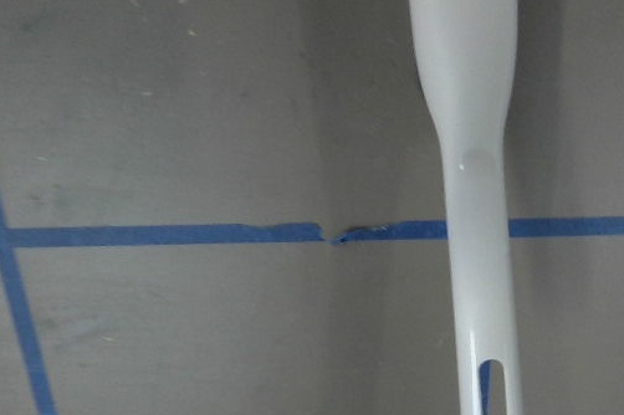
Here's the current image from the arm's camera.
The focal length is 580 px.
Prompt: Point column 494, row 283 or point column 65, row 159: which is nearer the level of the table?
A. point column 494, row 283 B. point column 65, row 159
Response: B

